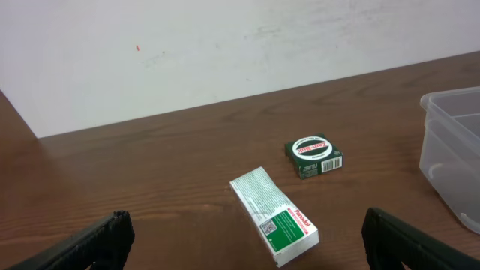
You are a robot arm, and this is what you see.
- The green Zam-Buk box at (316,157) stays where it is. Does the container at (451,149) need to be moved left or right to reach it?
= left
- If the gripper moves 330 millimetres forward, will its fingertips overshoot the green Zam-Buk box at (316,157)?
= Yes.
